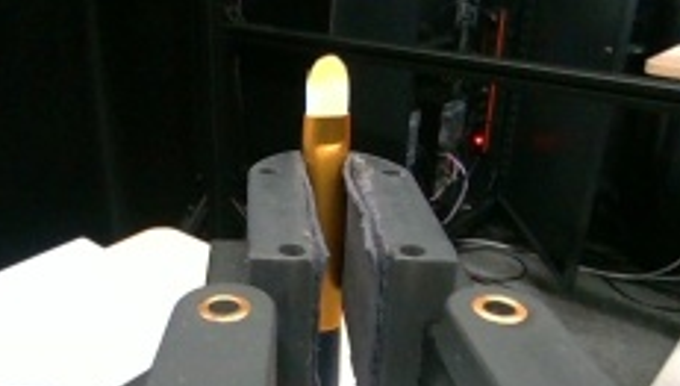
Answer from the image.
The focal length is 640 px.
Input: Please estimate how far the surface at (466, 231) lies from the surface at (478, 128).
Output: about 1.1 feet
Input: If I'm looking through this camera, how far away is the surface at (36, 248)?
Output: about 4.1 feet
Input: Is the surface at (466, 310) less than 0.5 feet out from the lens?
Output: yep
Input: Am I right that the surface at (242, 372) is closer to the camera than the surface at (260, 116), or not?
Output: yep
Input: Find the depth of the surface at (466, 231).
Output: about 6.8 feet
